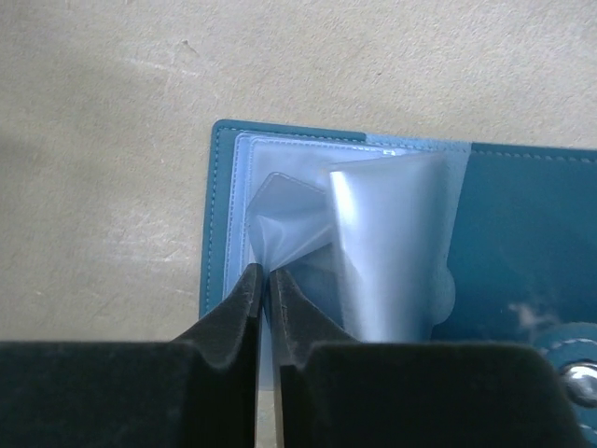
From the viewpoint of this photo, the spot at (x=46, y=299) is 0.174 m away.
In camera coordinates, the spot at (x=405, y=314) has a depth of 0.156 m.
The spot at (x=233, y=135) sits 0.155 m from the camera.
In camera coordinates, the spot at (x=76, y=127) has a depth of 0.158 m.
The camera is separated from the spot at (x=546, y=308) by 0.162 m.
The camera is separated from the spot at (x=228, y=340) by 0.079 m.
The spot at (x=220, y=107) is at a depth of 0.155 m.
